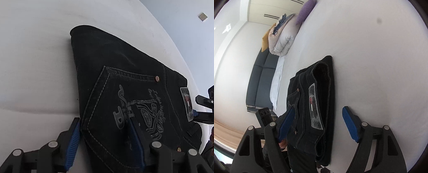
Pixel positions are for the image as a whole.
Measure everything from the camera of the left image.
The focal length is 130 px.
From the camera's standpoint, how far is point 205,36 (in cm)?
119.0

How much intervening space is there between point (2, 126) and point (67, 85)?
0.285 ft

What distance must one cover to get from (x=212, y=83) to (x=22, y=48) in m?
1.684

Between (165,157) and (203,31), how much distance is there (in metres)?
1.843

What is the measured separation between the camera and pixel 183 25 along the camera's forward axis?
4.749 ft

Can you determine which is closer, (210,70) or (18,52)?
(18,52)

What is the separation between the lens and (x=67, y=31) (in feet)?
0.636

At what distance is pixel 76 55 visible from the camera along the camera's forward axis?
0.148 metres

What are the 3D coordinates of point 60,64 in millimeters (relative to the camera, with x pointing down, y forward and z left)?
(-28, 155, 59)

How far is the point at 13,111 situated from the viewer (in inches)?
3.79

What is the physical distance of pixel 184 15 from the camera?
4.628ft

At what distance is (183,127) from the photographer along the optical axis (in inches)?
7.93

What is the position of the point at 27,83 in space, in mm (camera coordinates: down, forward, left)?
(-3, 119, 85)

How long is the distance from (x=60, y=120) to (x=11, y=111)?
0.051m

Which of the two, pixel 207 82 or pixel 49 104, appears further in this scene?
pixel 207 82

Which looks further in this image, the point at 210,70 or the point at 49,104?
the point at 210,70

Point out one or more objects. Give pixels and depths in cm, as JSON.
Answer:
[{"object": "white bed", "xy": [11, 47], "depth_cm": 12.6}]

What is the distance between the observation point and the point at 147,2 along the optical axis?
1.954 meters
